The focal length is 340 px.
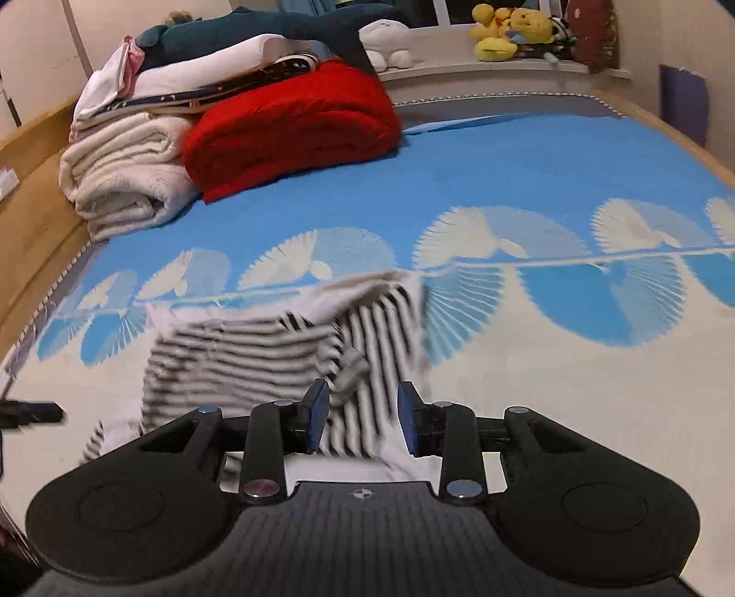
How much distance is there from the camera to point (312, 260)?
0.56 m

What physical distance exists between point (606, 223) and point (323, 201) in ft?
1.82

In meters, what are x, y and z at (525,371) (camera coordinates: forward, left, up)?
(0.333, -0.171, -0.067)

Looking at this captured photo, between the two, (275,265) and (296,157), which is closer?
(275,265)

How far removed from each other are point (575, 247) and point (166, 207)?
0.99 meters

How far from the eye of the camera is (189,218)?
86.2cm

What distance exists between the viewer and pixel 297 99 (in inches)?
26.49

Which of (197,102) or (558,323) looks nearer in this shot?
(558,323)

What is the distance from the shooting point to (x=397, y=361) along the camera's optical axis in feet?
1.21

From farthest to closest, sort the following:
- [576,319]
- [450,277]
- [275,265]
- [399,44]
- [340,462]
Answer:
[399,44] → [275,265] → [450,277] → [576,319] → [340,462]

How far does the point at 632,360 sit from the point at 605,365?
0.127ft

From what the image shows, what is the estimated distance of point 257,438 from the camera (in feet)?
0.25

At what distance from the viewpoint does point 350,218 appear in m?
0.63

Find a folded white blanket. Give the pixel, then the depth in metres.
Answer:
(123,179), 0.789 metres

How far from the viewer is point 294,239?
627 mm

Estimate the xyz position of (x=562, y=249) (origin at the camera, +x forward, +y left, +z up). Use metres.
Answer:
(0.442, -0.291, 0.087)

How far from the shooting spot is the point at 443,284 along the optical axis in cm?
45.2

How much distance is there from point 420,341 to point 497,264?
0.560 ft

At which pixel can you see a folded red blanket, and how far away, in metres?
[294, 123], 0.713 metres
